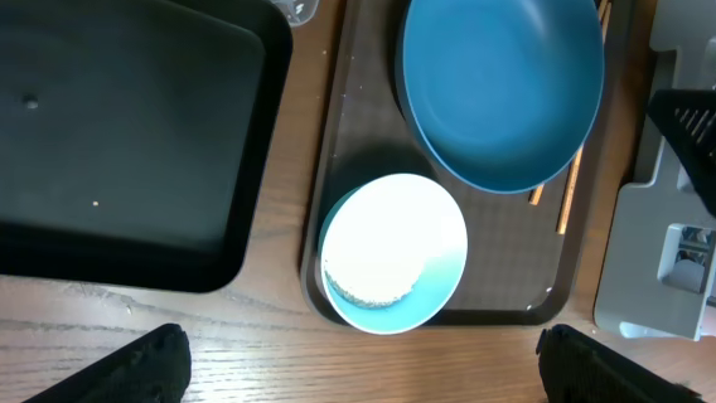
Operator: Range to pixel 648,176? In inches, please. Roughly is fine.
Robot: 17
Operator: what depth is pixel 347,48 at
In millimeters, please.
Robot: 307
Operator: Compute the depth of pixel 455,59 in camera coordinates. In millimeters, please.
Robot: 345
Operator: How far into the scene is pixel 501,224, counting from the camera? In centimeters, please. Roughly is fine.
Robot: 39
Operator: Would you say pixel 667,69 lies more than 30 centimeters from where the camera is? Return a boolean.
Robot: true
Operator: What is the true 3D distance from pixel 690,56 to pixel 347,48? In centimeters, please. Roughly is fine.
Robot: 36
